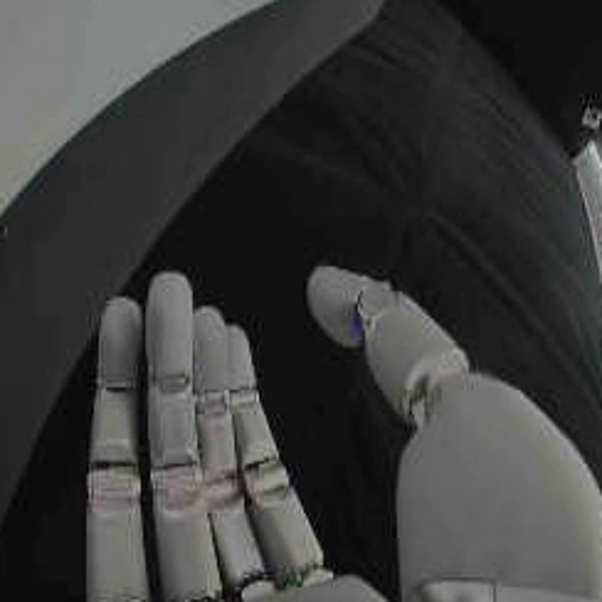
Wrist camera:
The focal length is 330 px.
Q1. How far does the camera sit from pixel <539, 181>?
A1. 1389 mm

Q2. Pixel <482, 90>: how much farther than pixel <418, 243>?
A2. 690 mm

Q3. How far is pixel <551, 265> from me, looking through this camera?
A3. 1123 mm

Q4. Depth reading at pixel <573, 292>?
A4. 1155 mm

Q5. Tell me the distance from the viewpoint to pixel <418, 72>.
A5. 1182 mm

